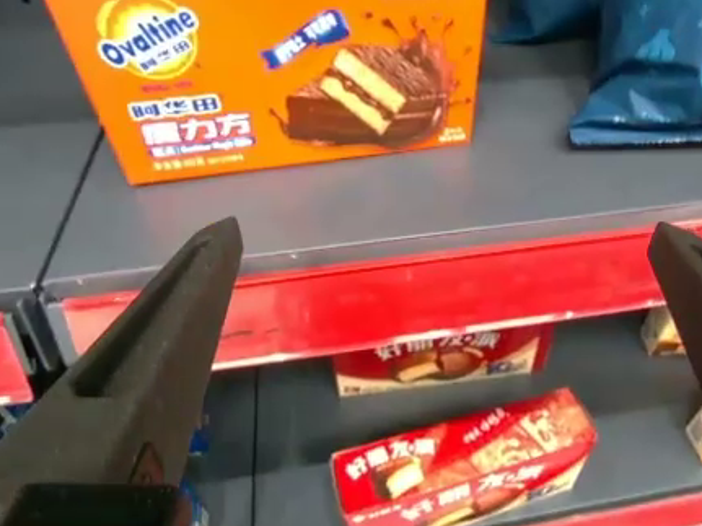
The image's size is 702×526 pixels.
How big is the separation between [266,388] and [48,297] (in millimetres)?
518

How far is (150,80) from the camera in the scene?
0.901ft

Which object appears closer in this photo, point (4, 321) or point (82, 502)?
point (82, 502)

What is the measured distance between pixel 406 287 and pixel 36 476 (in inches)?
8.19

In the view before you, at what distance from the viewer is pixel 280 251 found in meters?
0.27

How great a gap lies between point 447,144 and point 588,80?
13.1 cm

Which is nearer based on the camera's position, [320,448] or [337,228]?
[337,228]

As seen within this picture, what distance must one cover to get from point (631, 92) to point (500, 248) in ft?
0.44

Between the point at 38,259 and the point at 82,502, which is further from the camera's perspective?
the point at 38,259

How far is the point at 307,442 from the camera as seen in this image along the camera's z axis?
0.70 m

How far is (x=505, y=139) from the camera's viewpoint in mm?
324

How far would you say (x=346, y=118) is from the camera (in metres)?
0.31

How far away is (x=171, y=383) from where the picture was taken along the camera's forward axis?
0.09 m

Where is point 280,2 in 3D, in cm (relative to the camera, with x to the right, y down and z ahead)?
(-3.3, -12.5, 25.7)

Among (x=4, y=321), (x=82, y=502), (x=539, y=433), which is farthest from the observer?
(x=539, y=433)

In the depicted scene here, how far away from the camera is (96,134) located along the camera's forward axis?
34.9cm

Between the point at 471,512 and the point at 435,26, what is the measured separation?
0.51m

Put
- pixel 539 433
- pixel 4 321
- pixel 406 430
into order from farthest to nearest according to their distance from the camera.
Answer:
pixel 406 430 > pixel 539 433 > pixel 4 321

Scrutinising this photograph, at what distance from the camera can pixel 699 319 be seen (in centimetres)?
9.7

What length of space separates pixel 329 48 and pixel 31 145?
0.20 m

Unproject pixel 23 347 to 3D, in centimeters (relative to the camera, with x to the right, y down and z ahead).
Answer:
(-14.2, 3.7, 25.1)

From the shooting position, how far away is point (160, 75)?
0.27m

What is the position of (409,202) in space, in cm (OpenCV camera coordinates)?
(3.3, -3.3, 28.9)
